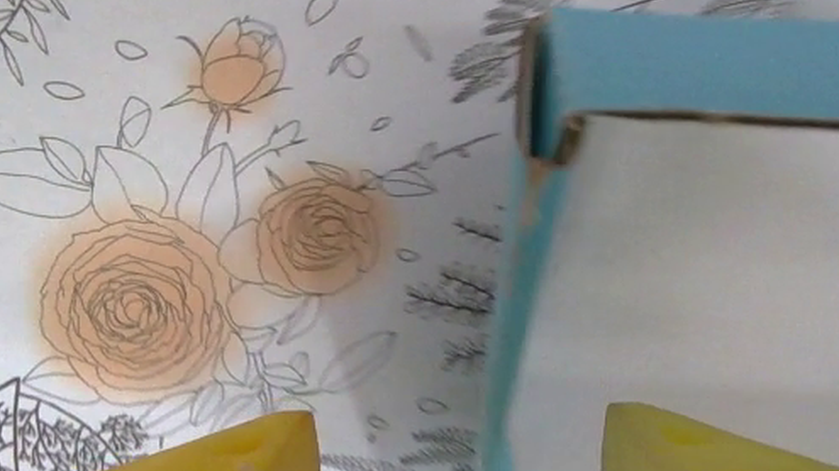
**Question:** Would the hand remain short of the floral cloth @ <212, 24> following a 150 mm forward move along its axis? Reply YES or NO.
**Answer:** NO

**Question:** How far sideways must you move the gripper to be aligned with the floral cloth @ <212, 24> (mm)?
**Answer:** left by 51 mm

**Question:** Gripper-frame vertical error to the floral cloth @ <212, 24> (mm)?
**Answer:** up by 45 mm

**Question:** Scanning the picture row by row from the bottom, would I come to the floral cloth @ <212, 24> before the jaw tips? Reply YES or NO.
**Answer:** NO

